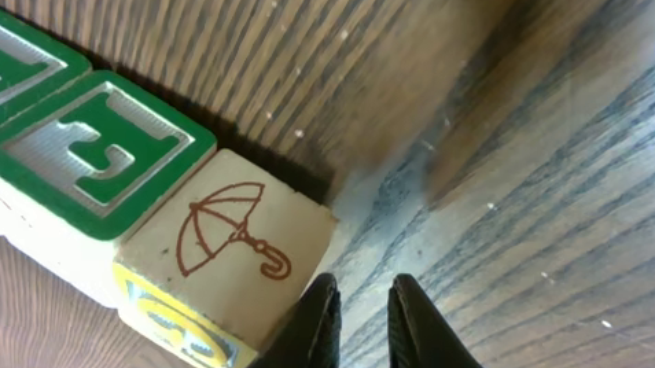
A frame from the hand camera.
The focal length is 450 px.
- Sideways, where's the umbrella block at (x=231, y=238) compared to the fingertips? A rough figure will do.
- left by 1 inch
